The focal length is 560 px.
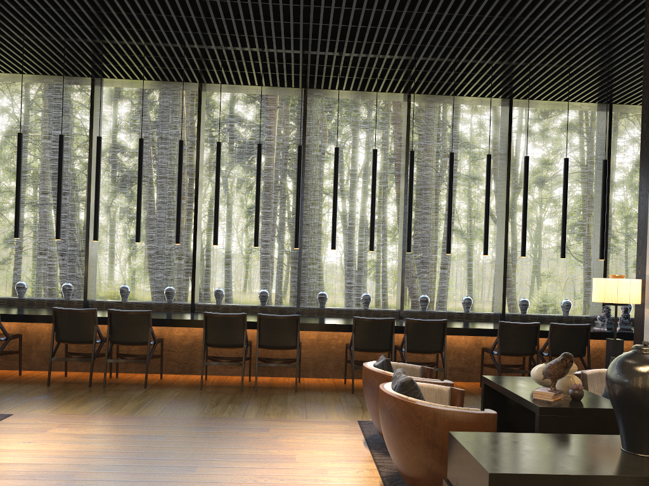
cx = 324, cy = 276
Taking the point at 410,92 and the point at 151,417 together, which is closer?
the point at 151,417

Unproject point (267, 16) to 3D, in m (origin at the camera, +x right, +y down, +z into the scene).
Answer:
(-0.62, -2.82, 6.07)

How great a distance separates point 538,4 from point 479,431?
171 inches

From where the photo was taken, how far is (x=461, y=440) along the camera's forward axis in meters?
2.58

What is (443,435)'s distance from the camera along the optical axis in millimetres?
2974

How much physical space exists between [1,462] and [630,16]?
668cm

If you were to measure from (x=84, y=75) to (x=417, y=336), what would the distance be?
5851 millimetres

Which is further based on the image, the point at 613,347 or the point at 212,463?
the point at 613,347

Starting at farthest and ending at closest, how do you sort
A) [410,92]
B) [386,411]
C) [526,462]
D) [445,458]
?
[410,92] → [386,411] → [445,458] → [526,462]

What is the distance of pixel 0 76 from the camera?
7975 mm

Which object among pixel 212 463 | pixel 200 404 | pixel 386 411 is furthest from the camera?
pixel 200 404

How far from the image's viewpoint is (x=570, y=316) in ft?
27.3

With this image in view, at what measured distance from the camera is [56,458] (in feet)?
12.0

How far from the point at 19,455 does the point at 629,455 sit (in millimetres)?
3583

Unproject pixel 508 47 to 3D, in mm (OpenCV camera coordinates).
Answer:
(2098, -2606, 6392)

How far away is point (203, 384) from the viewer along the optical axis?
625 centimetres

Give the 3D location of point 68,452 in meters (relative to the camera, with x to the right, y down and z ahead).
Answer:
(-1.74, 1.19, 3.80)

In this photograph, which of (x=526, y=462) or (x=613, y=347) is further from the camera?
(x=613, y=347)

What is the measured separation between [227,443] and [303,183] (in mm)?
4707

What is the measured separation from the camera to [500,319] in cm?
824

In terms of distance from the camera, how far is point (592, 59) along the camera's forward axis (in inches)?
265

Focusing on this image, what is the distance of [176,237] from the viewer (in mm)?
6791

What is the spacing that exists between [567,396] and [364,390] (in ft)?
4.55
